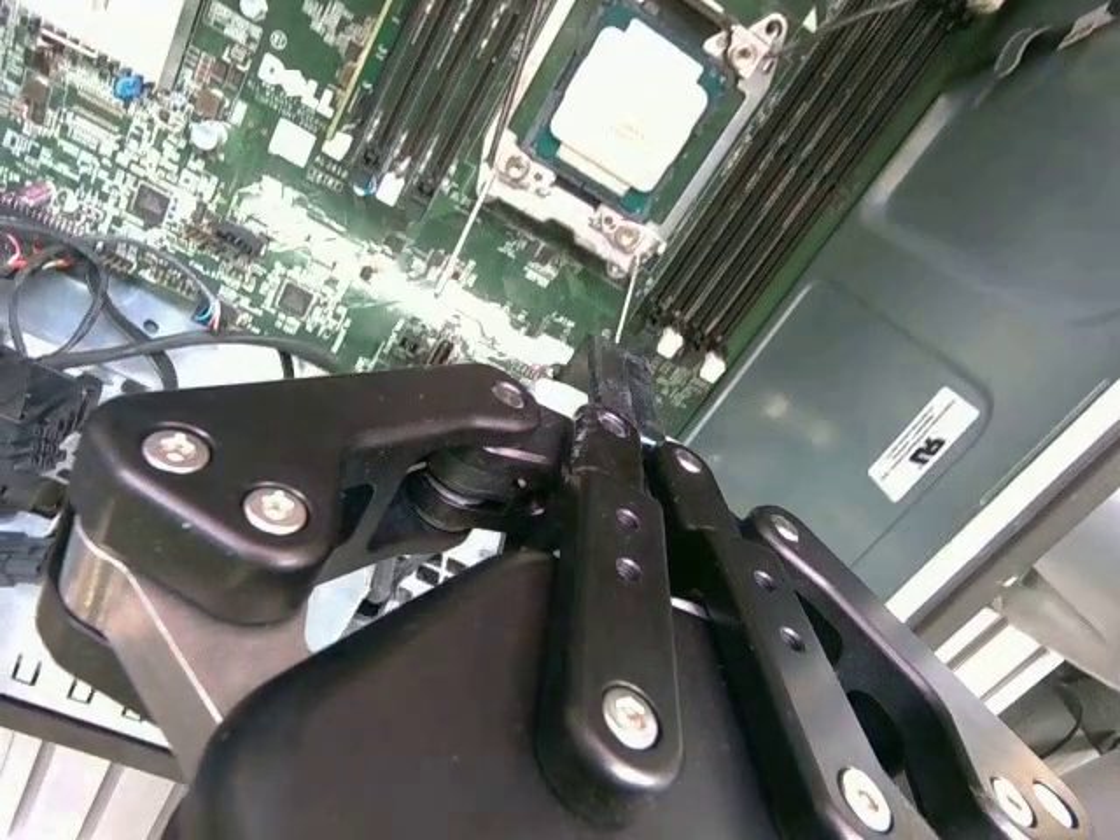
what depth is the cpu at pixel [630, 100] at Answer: 0.233 metres
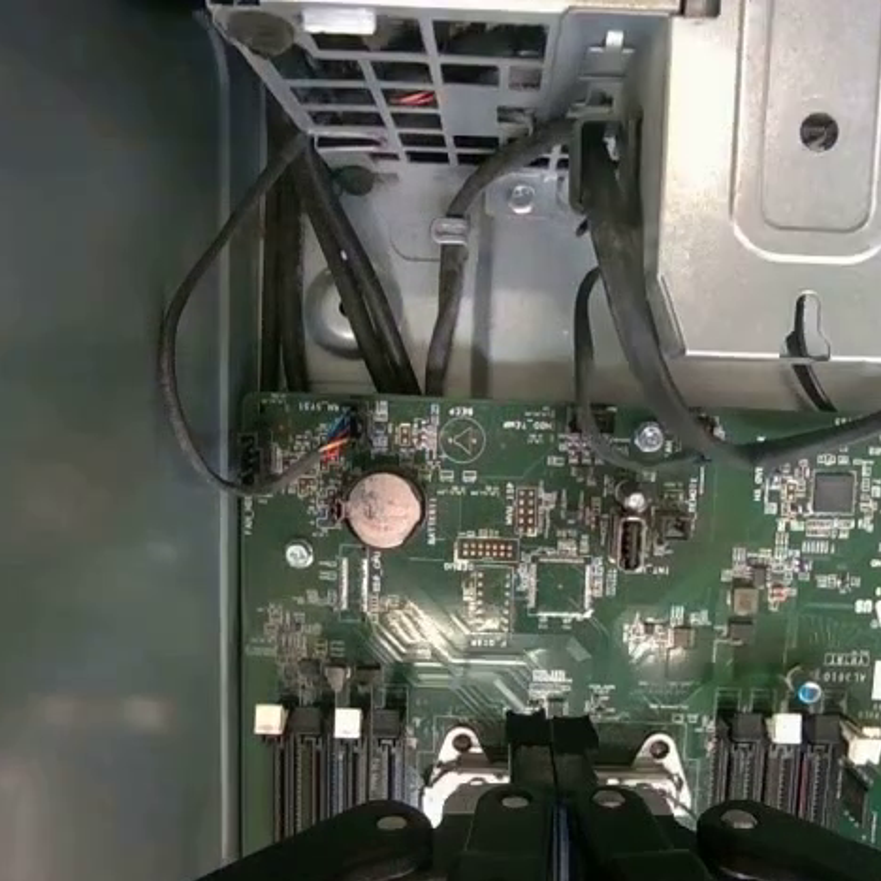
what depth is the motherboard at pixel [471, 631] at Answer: 0.209 metres
